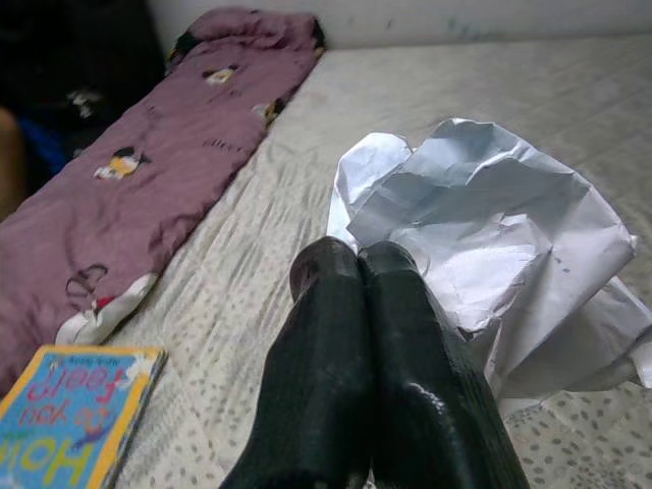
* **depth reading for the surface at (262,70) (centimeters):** 111.3
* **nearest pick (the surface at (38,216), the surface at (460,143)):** surface at (460,143)
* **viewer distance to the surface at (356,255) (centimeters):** 10.0
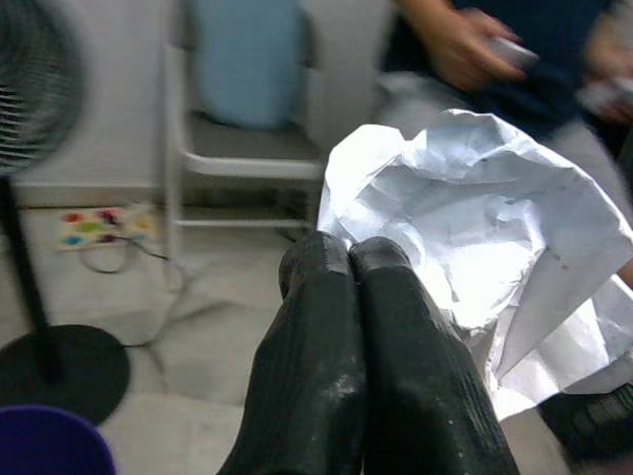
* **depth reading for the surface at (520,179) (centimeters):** 11.5
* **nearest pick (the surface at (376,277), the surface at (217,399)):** surface at (376,277)
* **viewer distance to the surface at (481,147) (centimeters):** 11.2
